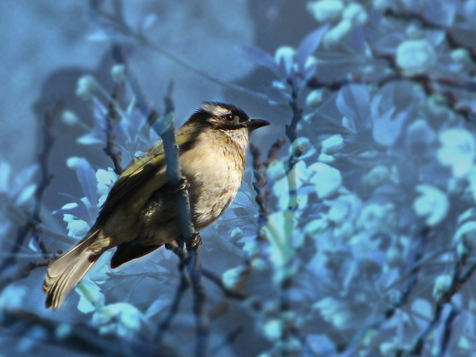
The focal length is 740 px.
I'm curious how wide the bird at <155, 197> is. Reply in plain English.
roughly 6.1 cm
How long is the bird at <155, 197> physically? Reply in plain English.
18.0 cm, roughly.
